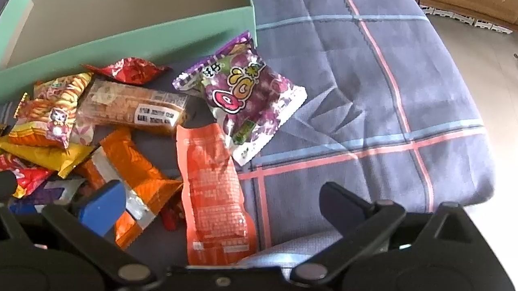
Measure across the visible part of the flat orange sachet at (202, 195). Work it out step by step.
Real size ≈ 4.8 cm
Edges: (181, 198), (242, 191)
Size in pixels = sqrt((242 - 181)^2 + (198 - 191)^2) = 61 px
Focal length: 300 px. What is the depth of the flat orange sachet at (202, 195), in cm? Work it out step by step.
Depth = focal length * real size / size in pixels = 300 * 4.8 / 61 = 23.6 cm
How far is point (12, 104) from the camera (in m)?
0.344
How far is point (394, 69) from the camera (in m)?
0.290
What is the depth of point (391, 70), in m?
0.289
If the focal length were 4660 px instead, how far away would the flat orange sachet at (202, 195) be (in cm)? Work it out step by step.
Depth = focal length * real size / size in pixels = 4660 * 4.8 / 61 = 366.7 cm
